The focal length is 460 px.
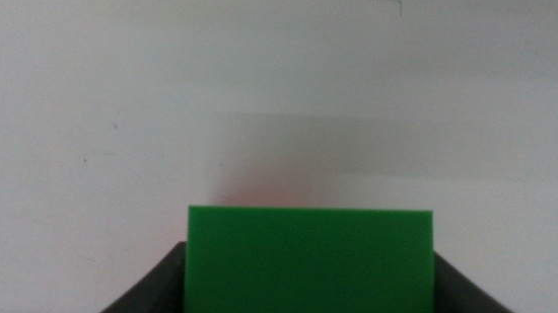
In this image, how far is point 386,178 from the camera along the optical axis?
0.693ft

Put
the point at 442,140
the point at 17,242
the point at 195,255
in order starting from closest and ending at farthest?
1. the point at 195,255
2. the point at 17,242
3. the point at 442,140

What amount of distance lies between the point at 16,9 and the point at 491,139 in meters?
0.222

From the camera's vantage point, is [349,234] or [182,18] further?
[182,18]

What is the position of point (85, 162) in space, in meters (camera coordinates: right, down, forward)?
(-0.083, 0.003, 0.197)

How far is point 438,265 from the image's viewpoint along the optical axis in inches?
4.09

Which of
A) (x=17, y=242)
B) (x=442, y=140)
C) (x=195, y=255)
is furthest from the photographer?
(x=442, y=140)

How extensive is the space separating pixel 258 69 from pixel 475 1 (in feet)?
0.362

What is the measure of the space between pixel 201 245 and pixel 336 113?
0.388 feet

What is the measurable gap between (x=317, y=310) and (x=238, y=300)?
19 millimetres

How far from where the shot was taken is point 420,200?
0.212 metres

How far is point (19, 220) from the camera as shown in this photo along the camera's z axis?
194 millimetres

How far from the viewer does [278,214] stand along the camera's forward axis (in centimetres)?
11.4

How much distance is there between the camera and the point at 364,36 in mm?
216

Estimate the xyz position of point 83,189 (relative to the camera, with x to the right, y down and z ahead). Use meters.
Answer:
(-0.084, 0.014, 0.197)

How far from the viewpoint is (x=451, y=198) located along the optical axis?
0.214 m

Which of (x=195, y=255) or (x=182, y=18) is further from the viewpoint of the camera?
(x=182, y=18)

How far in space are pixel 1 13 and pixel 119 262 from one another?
0.119 meters

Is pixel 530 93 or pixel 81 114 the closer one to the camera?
pixel 81 114

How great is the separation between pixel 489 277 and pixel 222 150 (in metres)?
0.135

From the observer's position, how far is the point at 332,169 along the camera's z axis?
0.209m

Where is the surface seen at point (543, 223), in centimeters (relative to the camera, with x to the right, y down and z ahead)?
(12.3, 3.1, 21.7)

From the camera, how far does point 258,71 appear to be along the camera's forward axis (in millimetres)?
207
